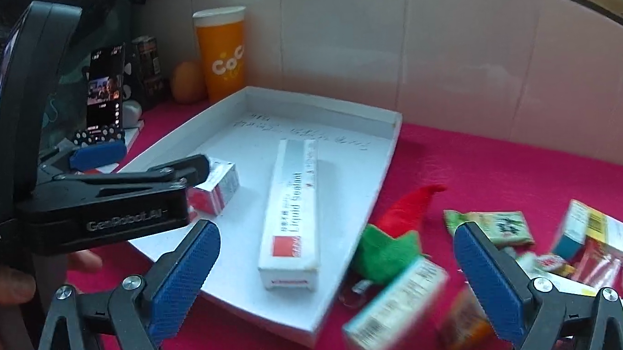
1. Let's figure out how wide the small box at (289, 248) is. I need it in cm.
4.1 centimetres
2. If you measured from the camera, would the small box at (289, 248) or the orange cup be closer?
the small box
3. Depth estimate for the magenta cloth, please. I need it in cm.
31.4 centimetres
